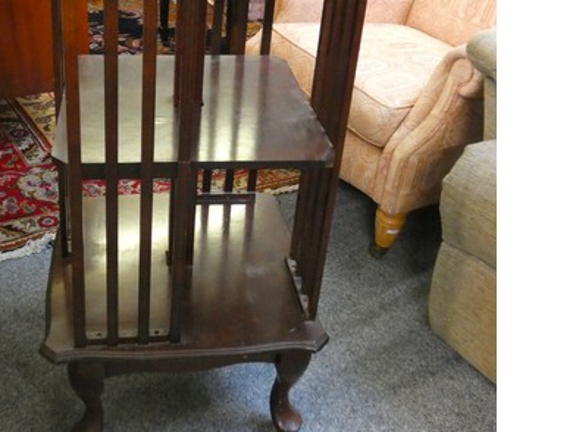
far object the vertical wooden slat seen at column 72, row 141 vs the beige armchair seen at column 413, row 30: the beige armchair
